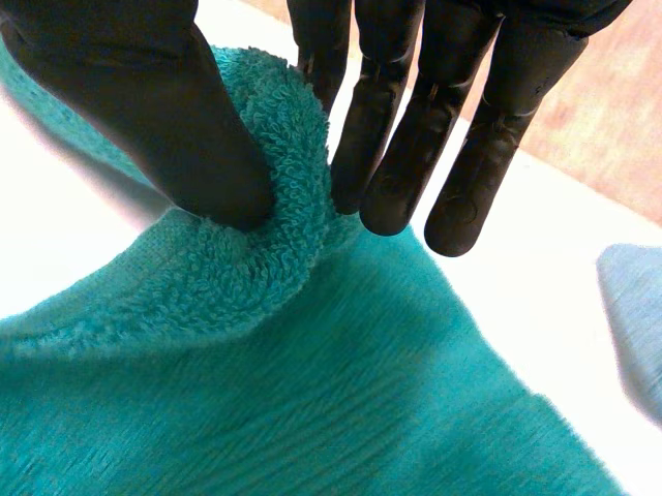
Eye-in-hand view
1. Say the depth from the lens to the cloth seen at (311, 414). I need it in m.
The camera is 0.136 m from the cloth seen at (311, 414).
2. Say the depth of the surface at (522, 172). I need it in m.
The camera is 0.531 m from the surface at (522, 172).
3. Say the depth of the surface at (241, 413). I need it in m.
The camera is 0.131 m from the surface at (241, 413).
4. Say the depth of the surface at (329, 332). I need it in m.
The camera is 0.159 m from the surface at (329, 332).
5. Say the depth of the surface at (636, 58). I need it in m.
The camera is 0.521 m from the surface at (636, 58).
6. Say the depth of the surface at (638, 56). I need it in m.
The camera is 0.519 m from the surface at (638, 56).
